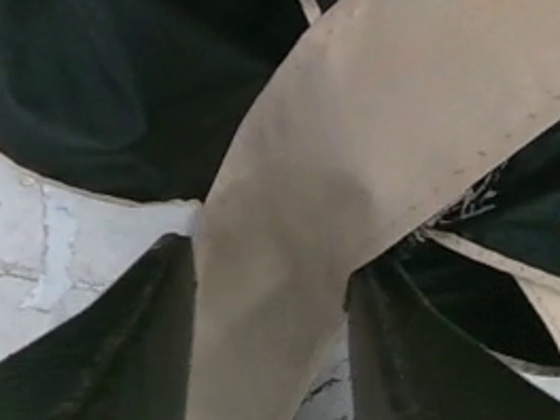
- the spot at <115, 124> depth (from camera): 13.1 cm
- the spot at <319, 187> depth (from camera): 12.5 cm
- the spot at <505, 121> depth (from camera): 11.1 cm
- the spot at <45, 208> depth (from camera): 15.5 cm
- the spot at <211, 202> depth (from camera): 13.7 cm
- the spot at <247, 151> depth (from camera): 12.8 cm
